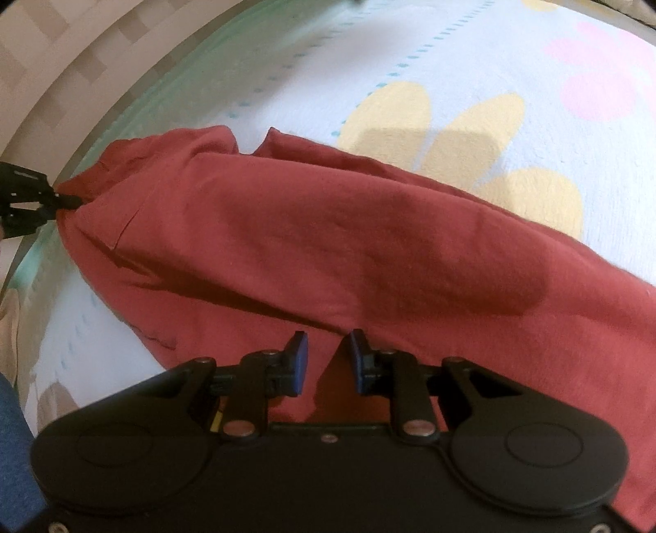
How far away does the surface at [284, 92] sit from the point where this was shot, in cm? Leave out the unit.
28.9
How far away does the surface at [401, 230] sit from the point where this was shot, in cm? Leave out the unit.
13.1
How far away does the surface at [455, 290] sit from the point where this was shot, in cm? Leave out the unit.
12.3
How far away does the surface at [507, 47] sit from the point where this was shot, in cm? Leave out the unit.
21.4
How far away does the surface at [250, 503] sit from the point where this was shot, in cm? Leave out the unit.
3.7
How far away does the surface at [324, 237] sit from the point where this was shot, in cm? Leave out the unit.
14.5
